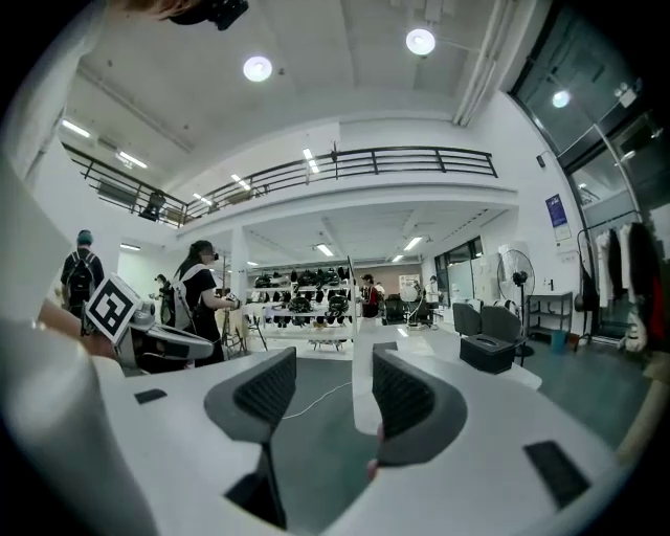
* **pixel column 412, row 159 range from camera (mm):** 2384
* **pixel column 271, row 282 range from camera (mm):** 2662
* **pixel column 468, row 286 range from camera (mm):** 3715
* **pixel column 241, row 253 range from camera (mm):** 2655
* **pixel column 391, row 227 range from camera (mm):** 3727
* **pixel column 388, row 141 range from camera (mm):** 2569
